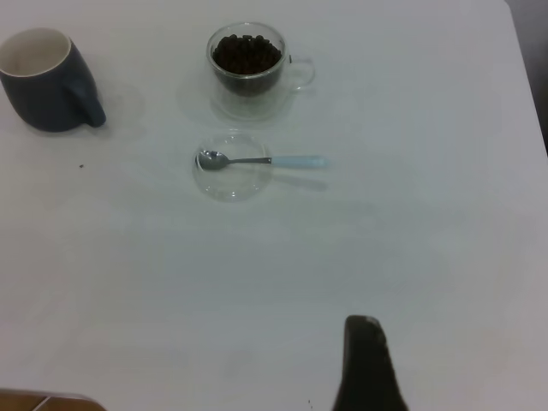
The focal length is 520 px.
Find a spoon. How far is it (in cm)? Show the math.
Pixel: (211, 160)
Edge pixels: (195, 160), (326, 160)
Size in the image = 326 - 195 = 131 px
Real size ≈ 14.3 cm
Distance from the camera = focal length · real size / size in the image = 520 · 14.3 / 131 = 56.8 cm
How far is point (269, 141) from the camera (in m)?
0.58
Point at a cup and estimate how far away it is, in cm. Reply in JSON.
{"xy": [46, 79], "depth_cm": 53.1}
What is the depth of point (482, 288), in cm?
49.2
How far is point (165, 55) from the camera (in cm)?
65.6
